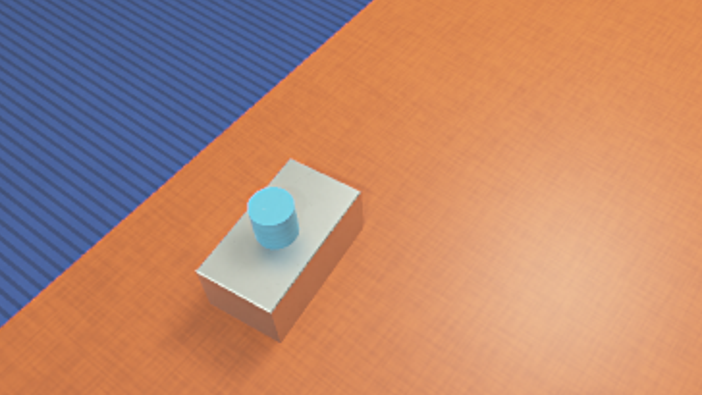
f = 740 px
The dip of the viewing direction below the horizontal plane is 55 deg.
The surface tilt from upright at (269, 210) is 90 deg.
